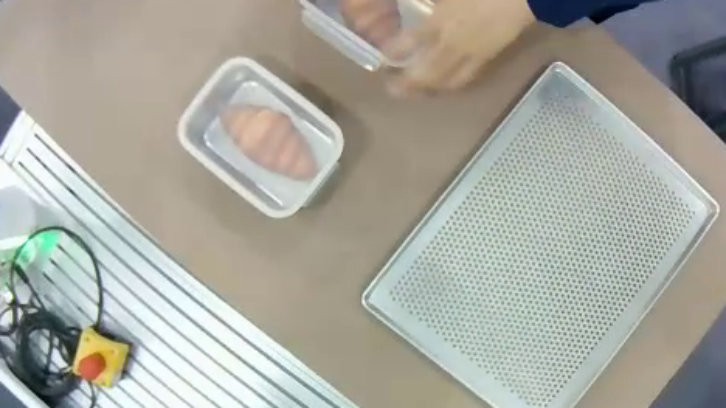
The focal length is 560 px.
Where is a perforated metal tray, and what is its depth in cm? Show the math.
Location: (528, 275)
Edge pixels: (450, 373), (643, 131)
Span in pixels = √((643 - 450)² + (373 - 131)²) = 310 px
True span ≈ 41.0 cm
Depth = focal length · true span / span in pixels = 560 · 41.0 / 310 = 74.1 cm
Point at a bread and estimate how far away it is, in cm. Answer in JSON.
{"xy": [266, 135], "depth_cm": 64.7}
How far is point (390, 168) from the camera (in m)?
0.694
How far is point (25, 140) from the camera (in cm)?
78.5
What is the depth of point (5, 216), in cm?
73.0
